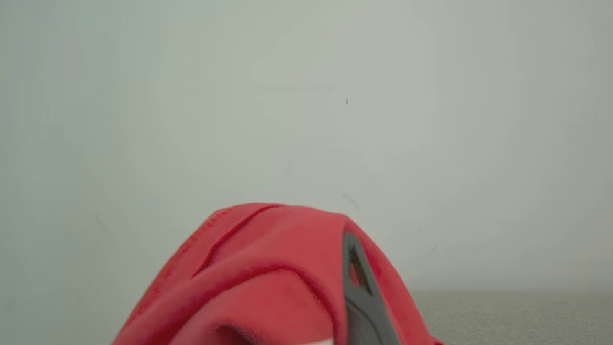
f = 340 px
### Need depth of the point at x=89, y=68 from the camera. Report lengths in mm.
It's 549 millimetres away.

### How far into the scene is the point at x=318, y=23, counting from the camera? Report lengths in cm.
About 51.4 centimetres.

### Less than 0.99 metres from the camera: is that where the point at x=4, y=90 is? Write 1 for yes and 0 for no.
1

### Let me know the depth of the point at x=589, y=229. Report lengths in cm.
It's about 54.6 centimetres away.

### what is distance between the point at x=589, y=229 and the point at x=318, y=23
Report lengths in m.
Somewhere around 0.589 metres.

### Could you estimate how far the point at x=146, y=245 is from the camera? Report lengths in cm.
Approximately 60.2 centimetres.

